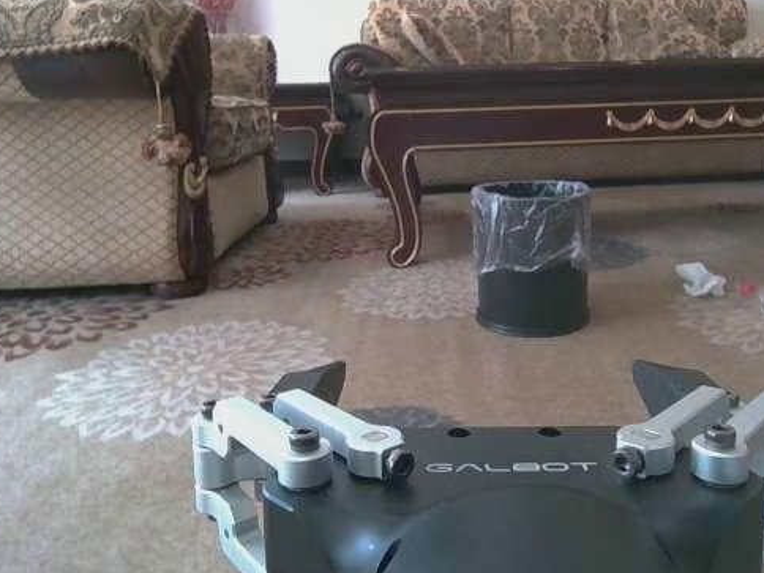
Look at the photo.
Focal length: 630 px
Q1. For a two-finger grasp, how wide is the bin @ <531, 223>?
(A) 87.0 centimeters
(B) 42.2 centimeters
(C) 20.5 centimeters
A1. (C) 20.5 centimeters

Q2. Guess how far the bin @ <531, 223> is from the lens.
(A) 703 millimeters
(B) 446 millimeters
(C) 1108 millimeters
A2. (C) 1108 millimeters

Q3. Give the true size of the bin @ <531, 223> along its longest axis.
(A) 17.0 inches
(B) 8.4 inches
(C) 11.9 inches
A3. (C) 11.9 inches

